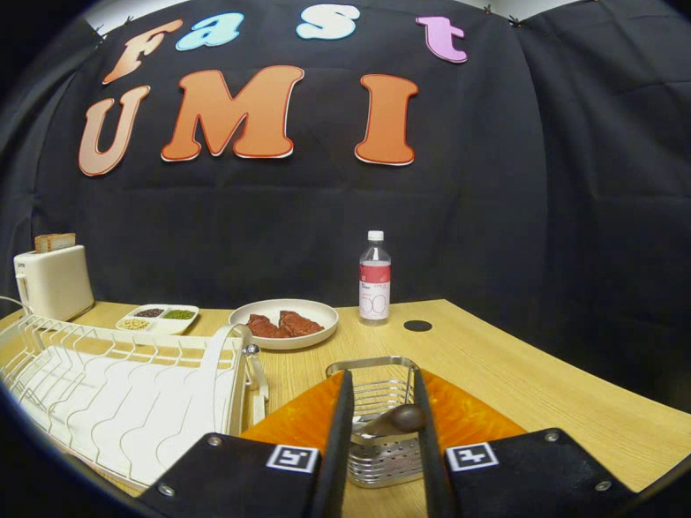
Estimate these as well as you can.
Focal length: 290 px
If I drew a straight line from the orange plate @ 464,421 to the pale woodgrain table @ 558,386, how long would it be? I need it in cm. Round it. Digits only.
28
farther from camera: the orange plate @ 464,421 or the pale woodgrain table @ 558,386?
pale woodgrain table
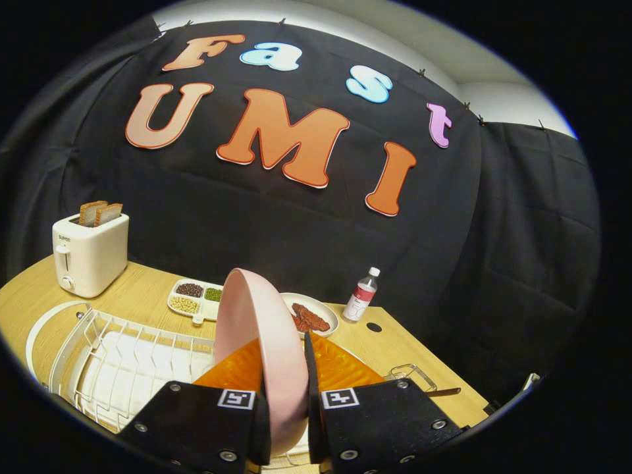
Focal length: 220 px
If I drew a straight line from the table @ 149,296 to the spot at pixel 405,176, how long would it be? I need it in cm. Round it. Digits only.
88
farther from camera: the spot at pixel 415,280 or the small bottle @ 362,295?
spot at pixel 415,280
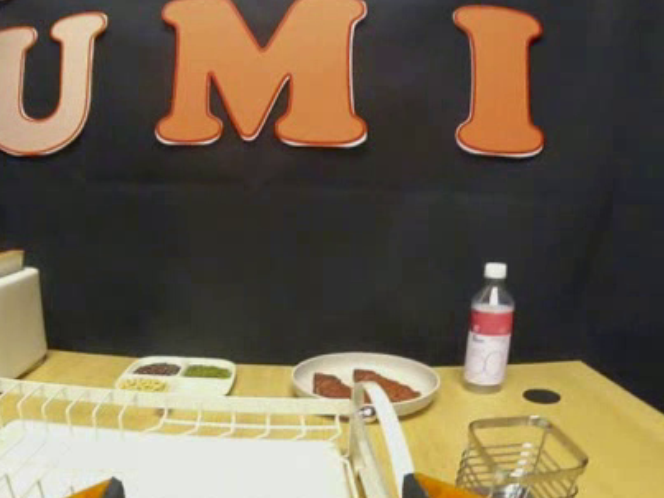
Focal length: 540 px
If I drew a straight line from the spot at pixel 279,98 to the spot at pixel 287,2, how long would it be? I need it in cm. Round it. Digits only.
20
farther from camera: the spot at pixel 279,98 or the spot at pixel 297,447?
spot at pixel 279,98
